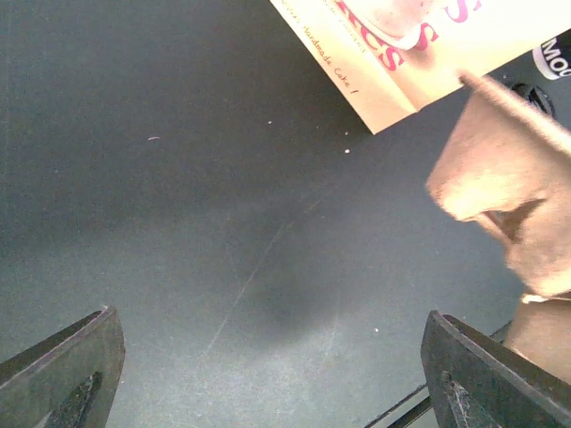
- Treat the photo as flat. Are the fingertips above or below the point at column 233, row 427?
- above
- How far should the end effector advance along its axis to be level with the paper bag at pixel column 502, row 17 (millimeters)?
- 176 millimeters
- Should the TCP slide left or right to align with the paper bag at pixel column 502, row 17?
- right
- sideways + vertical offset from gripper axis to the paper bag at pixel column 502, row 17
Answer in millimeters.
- 135 millimeters to the right / 79 millimeters up
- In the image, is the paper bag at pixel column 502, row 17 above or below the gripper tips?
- above
